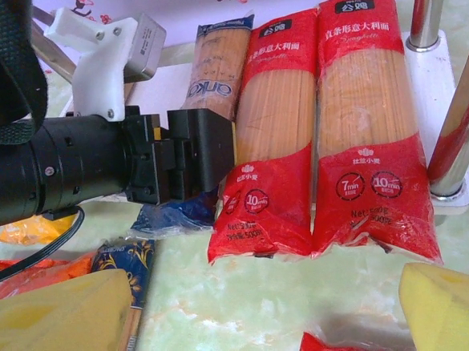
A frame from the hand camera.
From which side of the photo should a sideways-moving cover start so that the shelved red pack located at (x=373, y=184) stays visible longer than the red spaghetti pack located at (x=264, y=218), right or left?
left
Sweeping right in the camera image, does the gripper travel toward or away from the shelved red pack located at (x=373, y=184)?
toward
